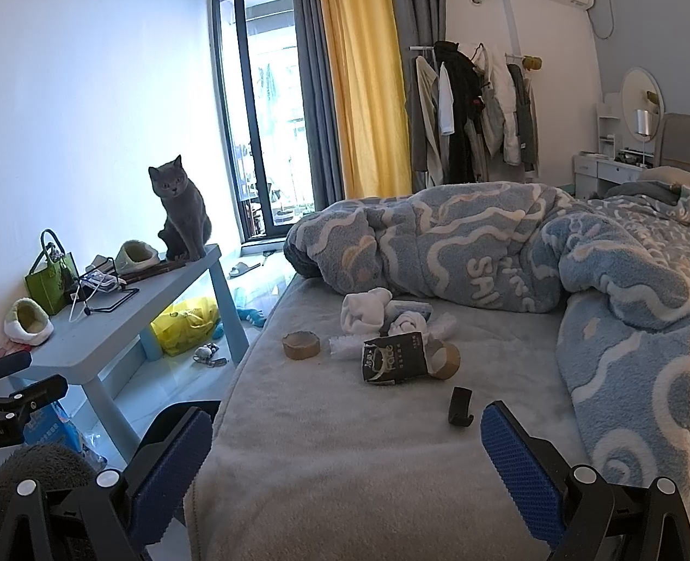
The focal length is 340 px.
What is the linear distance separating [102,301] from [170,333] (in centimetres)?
61.4

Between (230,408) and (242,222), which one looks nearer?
(230,408)

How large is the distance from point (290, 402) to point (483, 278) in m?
0.368

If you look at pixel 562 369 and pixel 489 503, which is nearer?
pixel 489 503

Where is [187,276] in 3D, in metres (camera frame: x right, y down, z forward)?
(-0.450, -0.019, 0.881)

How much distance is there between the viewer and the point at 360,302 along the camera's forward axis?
0.449 m

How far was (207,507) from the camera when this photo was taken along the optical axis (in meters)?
0.240

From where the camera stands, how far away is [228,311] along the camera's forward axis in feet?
3.881

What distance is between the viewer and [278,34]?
2.088m

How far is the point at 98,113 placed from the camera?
1015 millimetres

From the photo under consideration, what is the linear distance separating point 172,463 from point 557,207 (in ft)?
2.342

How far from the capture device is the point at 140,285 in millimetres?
817

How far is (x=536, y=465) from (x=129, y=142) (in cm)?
177.2

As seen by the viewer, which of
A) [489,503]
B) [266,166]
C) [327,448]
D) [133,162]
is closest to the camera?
[489,503]

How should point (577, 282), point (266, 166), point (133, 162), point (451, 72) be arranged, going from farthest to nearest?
1. point (266, 166)
2. point (451, 72)
3. point (133, 162)
4. point (577, 282)

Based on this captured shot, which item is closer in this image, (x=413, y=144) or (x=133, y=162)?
(x=133, y=162)

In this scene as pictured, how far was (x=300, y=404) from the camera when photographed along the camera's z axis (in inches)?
13.67

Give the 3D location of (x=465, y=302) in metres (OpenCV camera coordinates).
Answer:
(0.206, 0.036, 0.545)

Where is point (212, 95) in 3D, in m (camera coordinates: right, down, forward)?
(-0.998, -1.436, 2.135)

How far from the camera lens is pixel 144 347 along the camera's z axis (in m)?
1.287

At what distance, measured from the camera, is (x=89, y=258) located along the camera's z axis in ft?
3.334

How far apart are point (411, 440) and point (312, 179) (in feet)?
6.726

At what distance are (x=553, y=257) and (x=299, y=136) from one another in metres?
2.345
